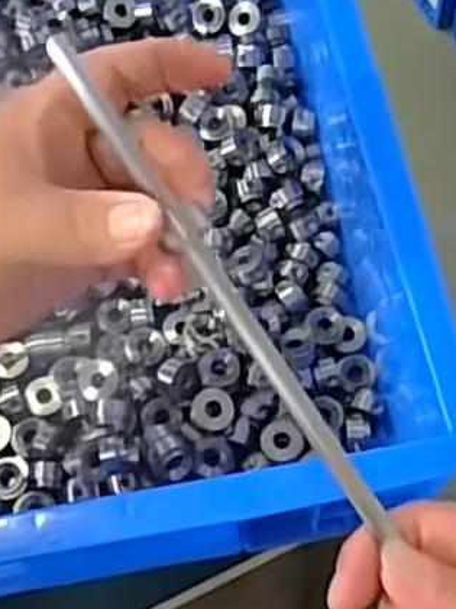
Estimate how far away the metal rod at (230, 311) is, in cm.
30.6
